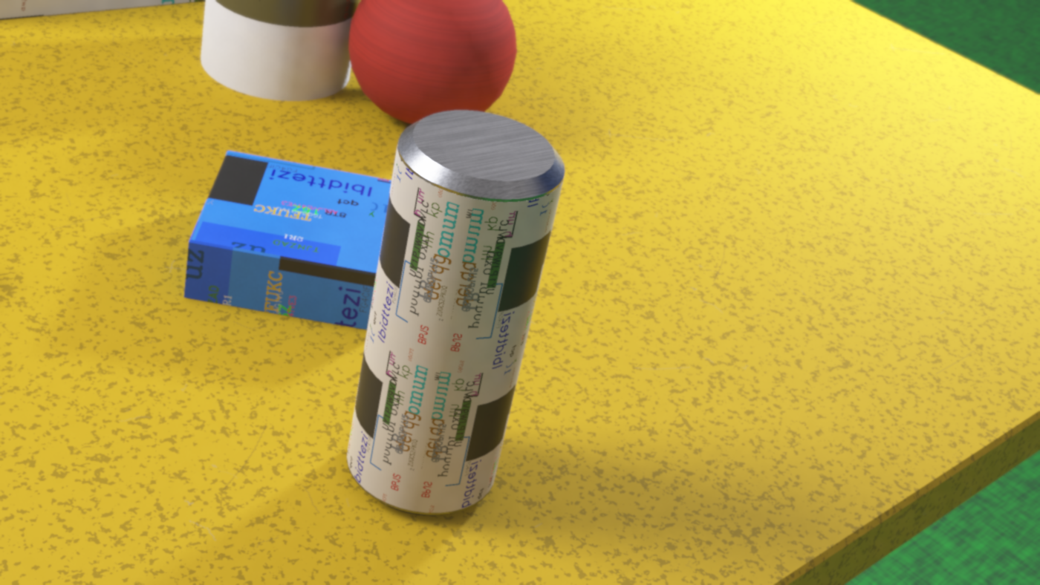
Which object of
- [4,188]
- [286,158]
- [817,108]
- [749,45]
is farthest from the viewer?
[749,45]

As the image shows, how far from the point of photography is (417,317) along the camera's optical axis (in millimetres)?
500

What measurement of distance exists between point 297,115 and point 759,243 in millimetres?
233

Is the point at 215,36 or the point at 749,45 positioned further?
the point at 749,45

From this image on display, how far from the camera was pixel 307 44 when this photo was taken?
77.1 centimetres

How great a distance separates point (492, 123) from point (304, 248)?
0.473ft

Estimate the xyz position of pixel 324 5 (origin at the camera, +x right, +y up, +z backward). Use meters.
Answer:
(-0.094, 0.139, -0.764)

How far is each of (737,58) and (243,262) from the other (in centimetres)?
41.8

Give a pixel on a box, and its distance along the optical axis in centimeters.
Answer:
(289, 240), 62.6 centimeters

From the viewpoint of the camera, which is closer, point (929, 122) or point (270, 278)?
point (270, 278)

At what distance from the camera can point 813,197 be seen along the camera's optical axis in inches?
31.66

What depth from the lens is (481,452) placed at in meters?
0.535

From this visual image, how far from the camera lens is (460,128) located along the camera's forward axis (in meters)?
0.499

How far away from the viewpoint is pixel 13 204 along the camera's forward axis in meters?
0.661

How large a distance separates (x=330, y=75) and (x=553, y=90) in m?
0.128

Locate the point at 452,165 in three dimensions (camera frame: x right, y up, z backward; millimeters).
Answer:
(-20, 38, -478)

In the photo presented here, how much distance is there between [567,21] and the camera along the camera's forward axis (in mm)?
935

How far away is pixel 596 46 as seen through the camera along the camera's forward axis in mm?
913
